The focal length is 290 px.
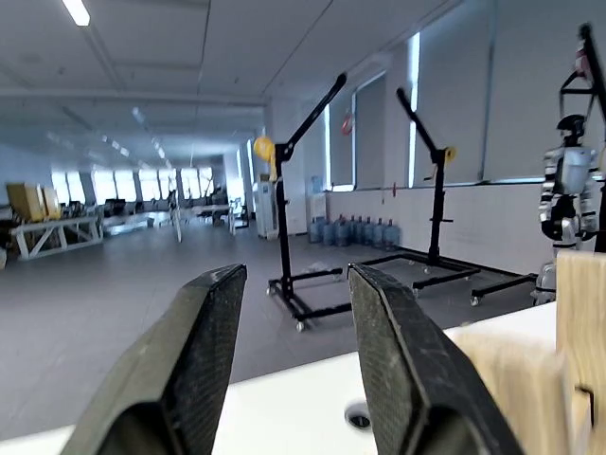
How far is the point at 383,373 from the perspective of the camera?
0.218ft

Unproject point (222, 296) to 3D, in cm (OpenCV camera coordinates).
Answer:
(-2.1, 1.3, 7.7)

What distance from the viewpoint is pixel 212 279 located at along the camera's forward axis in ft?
0.26

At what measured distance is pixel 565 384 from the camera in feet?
0.36

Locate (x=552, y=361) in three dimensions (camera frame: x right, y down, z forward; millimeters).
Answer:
(96, 44, 110)

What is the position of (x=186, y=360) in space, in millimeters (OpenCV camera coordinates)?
(-23, 22, 57)

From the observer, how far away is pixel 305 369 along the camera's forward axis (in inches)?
19.00

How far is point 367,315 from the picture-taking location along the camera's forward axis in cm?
7.8

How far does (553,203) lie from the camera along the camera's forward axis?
64.61 inches

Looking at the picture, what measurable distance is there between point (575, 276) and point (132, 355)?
27.8 cm

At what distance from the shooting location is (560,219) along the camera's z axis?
5.429 ft

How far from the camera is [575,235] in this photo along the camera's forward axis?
5.418 feet

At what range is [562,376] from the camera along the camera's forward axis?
10.9 centimetres

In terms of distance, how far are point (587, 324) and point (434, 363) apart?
0.767 feet
